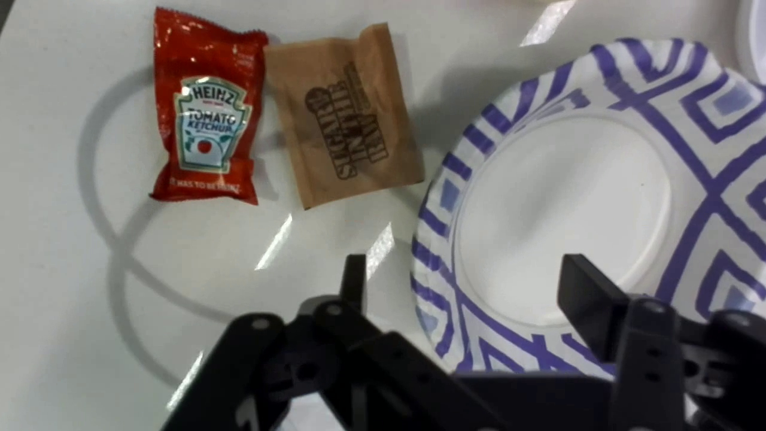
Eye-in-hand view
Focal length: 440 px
Q: From where this photo was taken, how far away is the ketchup packet located at (210, 114)? Use mm. Leave out the unit.
A: 162
Q: Is the brown sugar packet located at (344, 117) more than 30 millimeters wide, edge to edge? Answer yes or no.
A: Yes.
Q: The plate and the brown sugar packet located at (344, 117): which one is nearer to the camera?
A: brown sugar packet
Q: What's the as-the-crow-flies distance from the plate located at (569, 215) to the brown sugar packet located at (344, 117)? Use mm. Leave out the unit.
A: 113
